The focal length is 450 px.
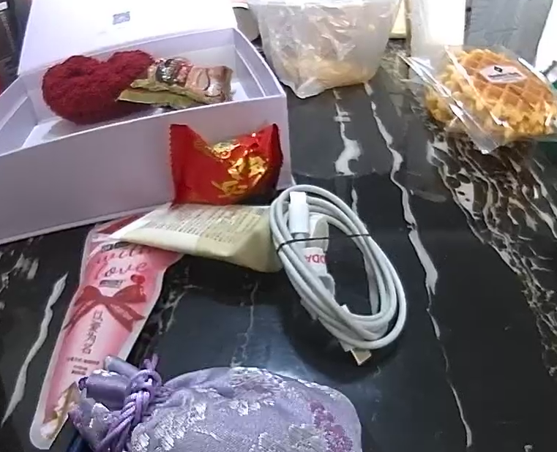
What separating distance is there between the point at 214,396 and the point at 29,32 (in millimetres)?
482

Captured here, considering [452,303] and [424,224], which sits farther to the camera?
[424,224]

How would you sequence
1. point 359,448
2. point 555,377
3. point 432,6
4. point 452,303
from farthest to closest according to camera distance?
point 432,6, point 452,303, point 555,377, point 359,448

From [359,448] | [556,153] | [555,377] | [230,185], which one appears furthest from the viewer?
[556,153]

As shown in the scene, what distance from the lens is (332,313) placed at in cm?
16.5

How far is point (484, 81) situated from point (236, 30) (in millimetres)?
229

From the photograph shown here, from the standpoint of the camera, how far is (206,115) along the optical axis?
23.4cm

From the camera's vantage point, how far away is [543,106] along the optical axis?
27.2cm

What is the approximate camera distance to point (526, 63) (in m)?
0.313

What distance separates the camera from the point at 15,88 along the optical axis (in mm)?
369

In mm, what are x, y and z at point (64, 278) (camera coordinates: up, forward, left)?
(-25, 217, 112)

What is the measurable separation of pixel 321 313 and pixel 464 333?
6.5 cm

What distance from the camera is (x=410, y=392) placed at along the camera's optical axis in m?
0.155

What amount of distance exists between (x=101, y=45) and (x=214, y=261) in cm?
29.8

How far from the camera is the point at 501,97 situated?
27.4 centimetres

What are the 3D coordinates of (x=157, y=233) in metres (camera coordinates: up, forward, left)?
(-0.003, 0.214, 0.058)

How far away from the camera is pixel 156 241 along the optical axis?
21.1 cm

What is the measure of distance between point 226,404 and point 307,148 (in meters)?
0.244

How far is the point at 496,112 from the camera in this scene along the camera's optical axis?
10.75 inches

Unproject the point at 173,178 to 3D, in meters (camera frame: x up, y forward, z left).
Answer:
(0.026, 0.236, 0.055)

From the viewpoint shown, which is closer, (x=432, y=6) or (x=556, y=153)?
(x=556, y=153)

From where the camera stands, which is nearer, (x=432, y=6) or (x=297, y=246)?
(x=297, y=246)
